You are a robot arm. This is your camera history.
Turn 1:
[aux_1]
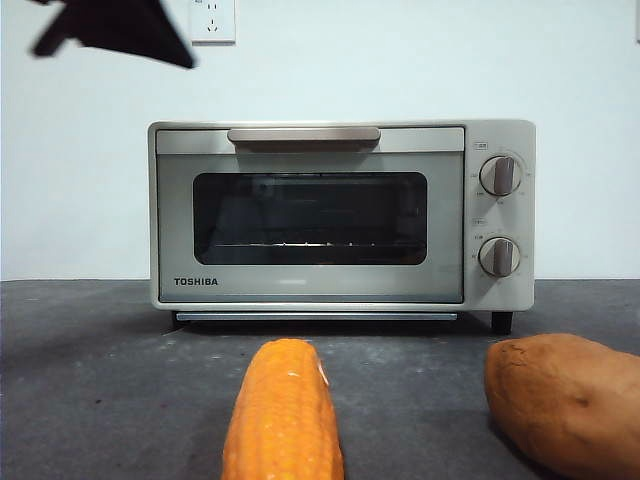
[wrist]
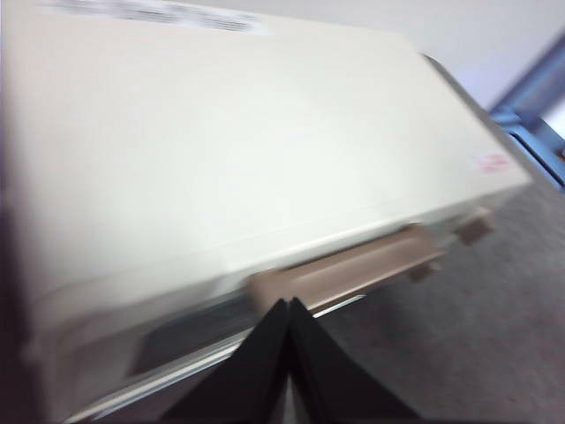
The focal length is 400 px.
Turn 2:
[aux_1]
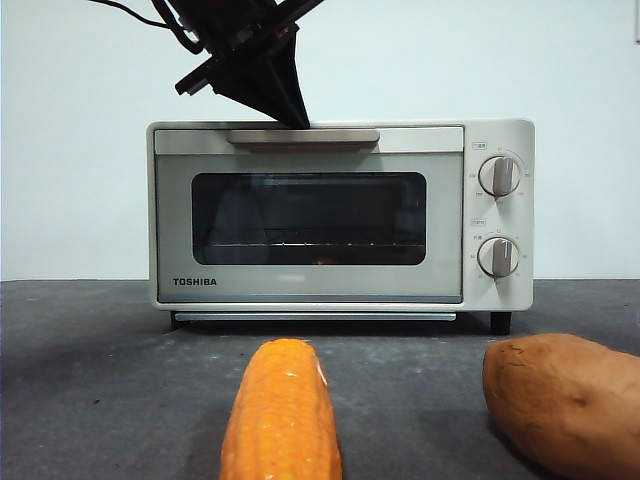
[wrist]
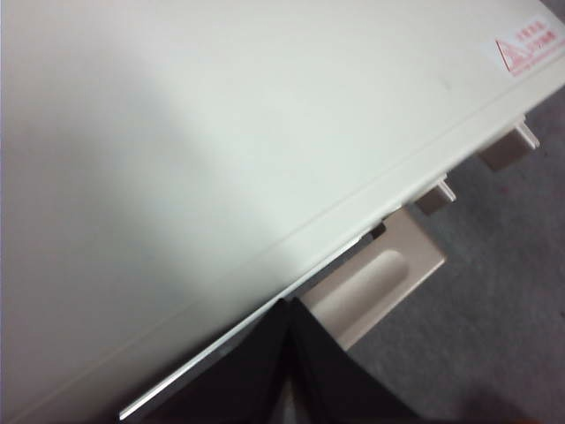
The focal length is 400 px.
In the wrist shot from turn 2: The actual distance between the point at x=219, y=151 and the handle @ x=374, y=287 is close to 6.6cm.
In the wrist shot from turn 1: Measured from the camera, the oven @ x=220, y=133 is 22.0cm away.
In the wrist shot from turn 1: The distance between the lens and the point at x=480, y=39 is 76.5cm.
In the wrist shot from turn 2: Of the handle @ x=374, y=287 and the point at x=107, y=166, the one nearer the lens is the point at x=107, y=166.
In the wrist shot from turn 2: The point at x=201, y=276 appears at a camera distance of 10.9cm.
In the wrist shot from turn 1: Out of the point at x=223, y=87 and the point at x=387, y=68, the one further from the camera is the point at x=387, y=68.
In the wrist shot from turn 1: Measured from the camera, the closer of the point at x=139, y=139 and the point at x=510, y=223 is the point at x=139, y=139.
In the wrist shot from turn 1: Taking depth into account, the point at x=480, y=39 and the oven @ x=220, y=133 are 73.5cm apart.
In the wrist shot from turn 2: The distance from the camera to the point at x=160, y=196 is 11.2cm.
